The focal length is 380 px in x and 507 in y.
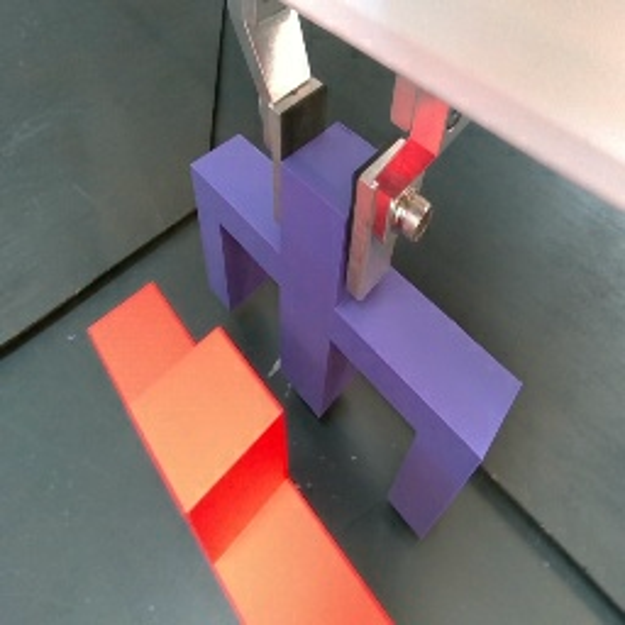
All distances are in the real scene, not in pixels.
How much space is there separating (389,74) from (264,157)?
92 mm

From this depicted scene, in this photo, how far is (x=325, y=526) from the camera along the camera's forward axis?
0.185 metres

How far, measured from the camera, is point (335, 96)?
24.5 cm

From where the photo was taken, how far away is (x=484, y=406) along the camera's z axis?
0.428ft

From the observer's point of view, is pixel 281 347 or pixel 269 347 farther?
pixel 269 347

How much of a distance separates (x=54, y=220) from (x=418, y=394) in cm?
23.8

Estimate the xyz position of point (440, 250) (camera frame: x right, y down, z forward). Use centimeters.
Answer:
(7.3, -2.6, 20.6)

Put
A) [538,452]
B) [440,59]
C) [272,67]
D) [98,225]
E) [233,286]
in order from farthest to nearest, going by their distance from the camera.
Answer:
[98,225]
[233,286]
[538,452]
[272,67]
[440,59]

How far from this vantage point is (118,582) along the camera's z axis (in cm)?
17.3

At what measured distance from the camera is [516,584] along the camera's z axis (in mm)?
173

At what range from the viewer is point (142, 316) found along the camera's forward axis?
0.161 metres

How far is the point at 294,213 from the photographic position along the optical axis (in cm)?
14.2

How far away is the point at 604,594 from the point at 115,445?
243 mm

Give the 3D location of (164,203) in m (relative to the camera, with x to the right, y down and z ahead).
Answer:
(-0.103, -0.061, 0.280)

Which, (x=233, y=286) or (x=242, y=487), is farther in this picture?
(x=233, y=286)

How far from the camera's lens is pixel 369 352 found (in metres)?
0.142

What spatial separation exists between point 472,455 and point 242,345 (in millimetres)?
149

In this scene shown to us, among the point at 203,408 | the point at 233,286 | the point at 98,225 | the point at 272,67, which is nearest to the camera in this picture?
the point at 203,408

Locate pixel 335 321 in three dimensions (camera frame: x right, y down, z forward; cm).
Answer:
(1.2, 0.2, 15.0)

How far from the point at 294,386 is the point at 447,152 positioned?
0.416 feet

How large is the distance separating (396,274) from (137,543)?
15.3 centimetres

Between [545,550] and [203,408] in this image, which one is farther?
[545,550]

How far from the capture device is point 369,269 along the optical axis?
0.131 metres
